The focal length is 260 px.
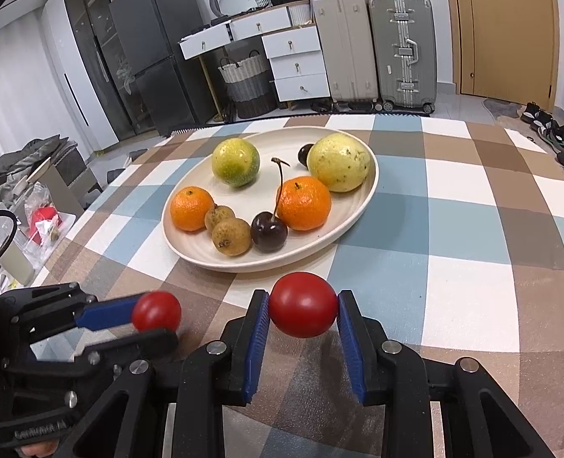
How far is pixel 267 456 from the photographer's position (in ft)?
0.314

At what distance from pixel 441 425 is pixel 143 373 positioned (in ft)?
0.433

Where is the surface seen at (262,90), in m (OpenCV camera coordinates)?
(-0.149, -0.953, 1.624)

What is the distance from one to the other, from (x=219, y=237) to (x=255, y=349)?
111 mm

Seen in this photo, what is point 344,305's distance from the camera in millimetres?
104

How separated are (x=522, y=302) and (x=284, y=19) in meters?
1.646

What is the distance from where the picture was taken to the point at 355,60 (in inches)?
48.08

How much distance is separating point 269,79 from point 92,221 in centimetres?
164.3

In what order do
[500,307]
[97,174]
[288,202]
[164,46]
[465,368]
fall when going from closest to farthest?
1. [465,368]
2. [500,307]
3. [288,202]
4. [164,46]
5. [97,174]

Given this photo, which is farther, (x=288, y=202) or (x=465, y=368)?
(x=288, y=202)

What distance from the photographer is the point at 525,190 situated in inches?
6.53

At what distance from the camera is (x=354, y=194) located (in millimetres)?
208

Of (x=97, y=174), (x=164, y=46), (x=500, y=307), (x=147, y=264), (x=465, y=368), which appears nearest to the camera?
(x=465, y=368)

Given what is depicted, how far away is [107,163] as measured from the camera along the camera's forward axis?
2.271 meters

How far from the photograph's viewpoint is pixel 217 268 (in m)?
0.167

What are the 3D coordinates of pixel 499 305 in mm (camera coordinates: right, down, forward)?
(131, 47, 114)

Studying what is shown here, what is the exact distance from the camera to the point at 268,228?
0.179 m

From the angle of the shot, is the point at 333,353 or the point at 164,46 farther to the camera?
the point at 164,46

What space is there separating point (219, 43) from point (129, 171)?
1.413 meters

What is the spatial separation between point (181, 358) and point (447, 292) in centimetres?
17.5

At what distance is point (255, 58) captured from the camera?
147.1cm

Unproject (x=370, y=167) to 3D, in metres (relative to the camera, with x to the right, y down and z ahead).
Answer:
(0.074, -0.052, 0.207)

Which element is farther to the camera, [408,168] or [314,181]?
[408,168]
